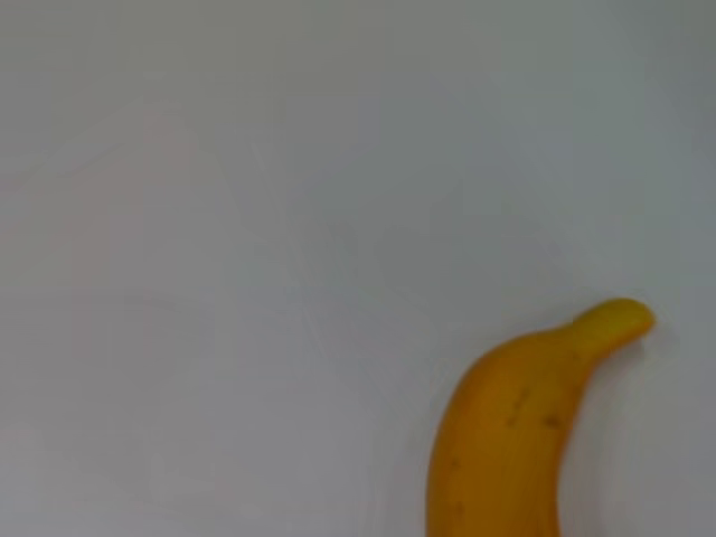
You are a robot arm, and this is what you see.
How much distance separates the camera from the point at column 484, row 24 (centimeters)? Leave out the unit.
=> 32.9
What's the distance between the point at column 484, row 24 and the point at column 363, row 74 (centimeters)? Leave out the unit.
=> 6.3
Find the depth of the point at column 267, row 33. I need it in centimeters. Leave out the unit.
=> 35.7
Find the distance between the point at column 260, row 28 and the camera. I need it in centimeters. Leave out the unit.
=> 36.0
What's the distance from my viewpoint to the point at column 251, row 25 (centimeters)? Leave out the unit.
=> 36.3
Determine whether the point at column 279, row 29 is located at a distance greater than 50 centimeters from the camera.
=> No.
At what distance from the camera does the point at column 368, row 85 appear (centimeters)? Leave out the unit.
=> 32.5
